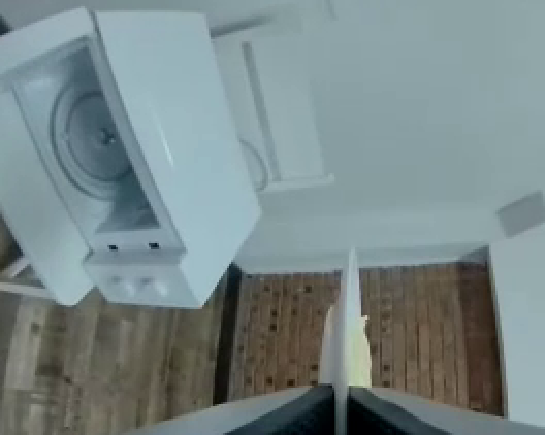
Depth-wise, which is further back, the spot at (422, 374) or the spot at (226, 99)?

spot at (422, 374)

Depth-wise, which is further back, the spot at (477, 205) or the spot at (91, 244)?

spot at (477, 205)

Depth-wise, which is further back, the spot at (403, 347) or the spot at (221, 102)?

spot at (403, 347)

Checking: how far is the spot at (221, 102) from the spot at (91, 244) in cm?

37.2

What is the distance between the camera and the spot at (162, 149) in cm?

45.6

